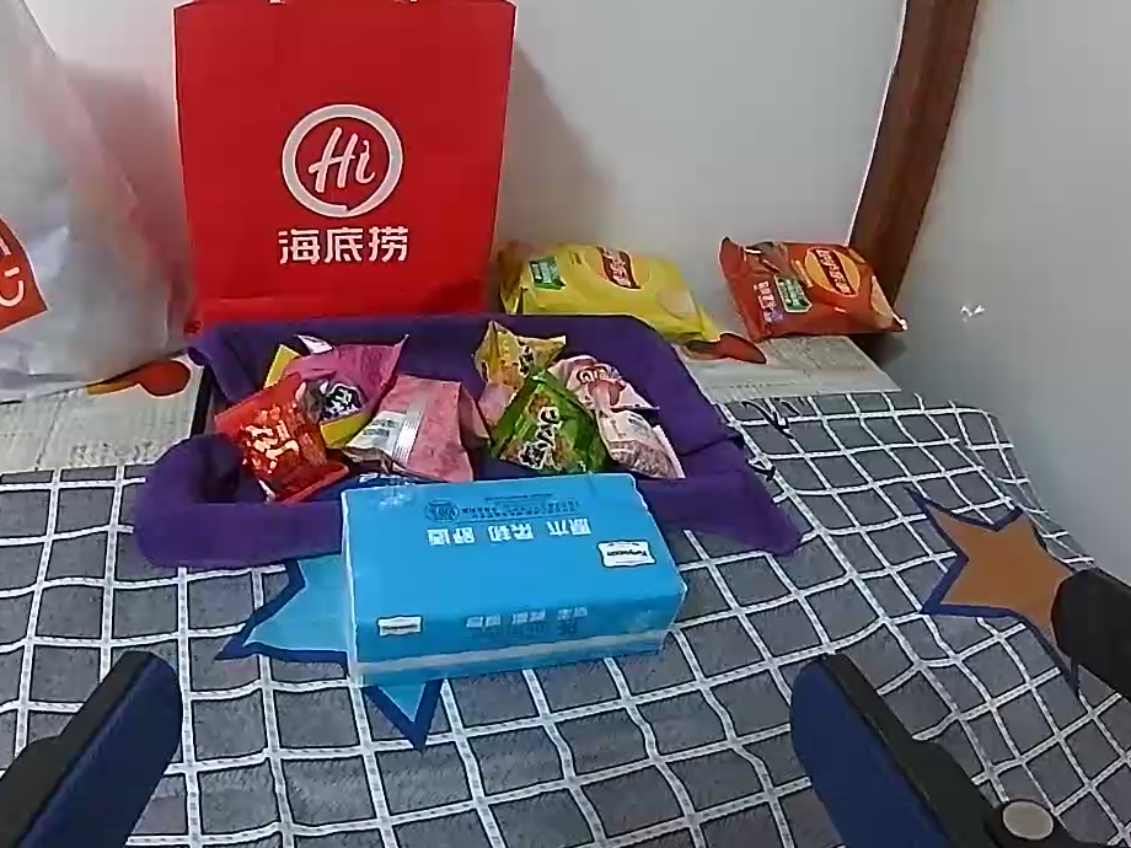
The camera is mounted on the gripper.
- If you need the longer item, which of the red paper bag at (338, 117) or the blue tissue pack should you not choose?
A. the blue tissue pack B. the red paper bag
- A
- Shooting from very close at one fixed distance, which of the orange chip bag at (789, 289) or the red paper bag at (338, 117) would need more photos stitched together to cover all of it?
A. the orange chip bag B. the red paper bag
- B
